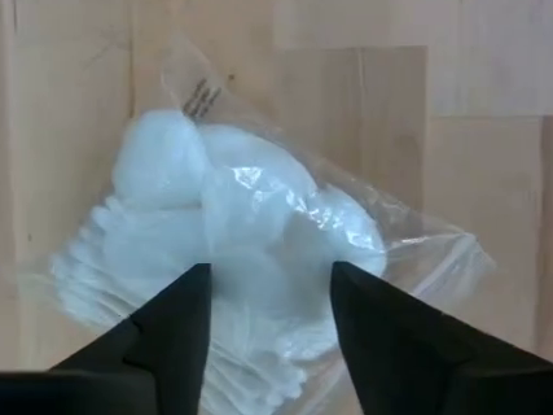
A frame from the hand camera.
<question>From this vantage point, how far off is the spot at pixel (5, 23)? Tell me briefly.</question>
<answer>About 13.1 cm.</answer>
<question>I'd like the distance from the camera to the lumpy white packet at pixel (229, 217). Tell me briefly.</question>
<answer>I'd estimate 10.7 cm.</answer>
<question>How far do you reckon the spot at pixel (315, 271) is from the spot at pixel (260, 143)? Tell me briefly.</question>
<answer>About 3.6 cm apart.</answer>
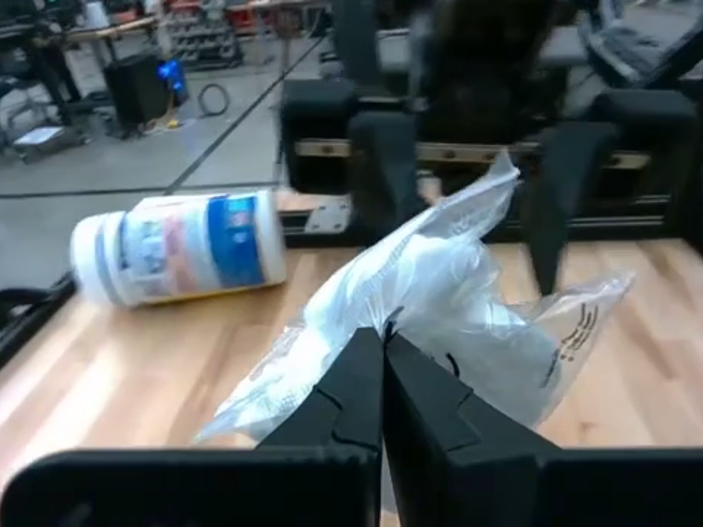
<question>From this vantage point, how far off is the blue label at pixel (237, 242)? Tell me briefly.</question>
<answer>About 48.2 cm.</answer>
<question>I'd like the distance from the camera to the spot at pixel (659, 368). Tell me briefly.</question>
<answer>I'd estimate 39.8 cm.</answer>
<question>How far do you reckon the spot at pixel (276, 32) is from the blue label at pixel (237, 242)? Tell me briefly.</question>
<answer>About 578.3 cm apart.</answer>
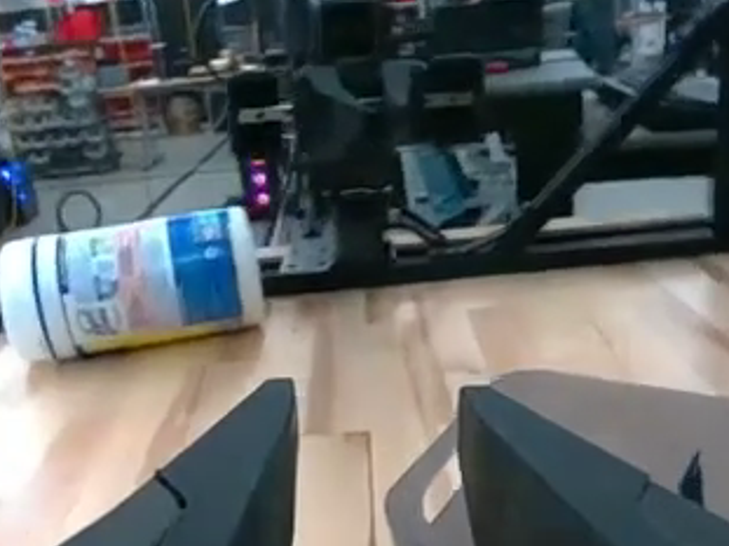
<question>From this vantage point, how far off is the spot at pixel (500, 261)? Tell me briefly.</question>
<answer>About 55.4 cm.</answer>
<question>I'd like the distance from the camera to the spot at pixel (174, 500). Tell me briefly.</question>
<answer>I'd estimate 6.9 cm.</answer>
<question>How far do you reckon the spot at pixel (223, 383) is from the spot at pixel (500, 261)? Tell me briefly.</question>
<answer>About 22.5 cm apart.</answer>
